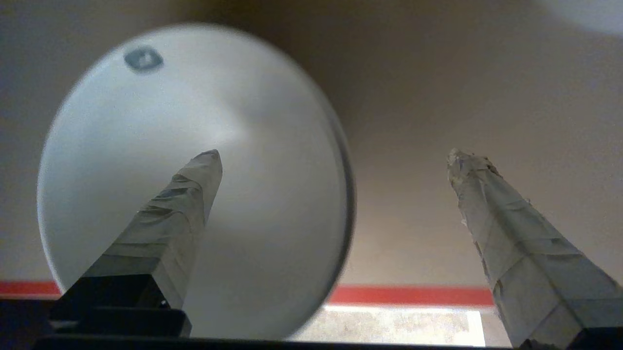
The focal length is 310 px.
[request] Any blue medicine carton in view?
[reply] No.
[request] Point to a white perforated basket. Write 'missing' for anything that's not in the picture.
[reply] missing
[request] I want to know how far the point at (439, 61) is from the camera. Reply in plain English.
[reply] It's 155 mm away.
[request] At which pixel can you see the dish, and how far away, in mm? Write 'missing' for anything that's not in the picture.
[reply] (272, 188), 154 mm
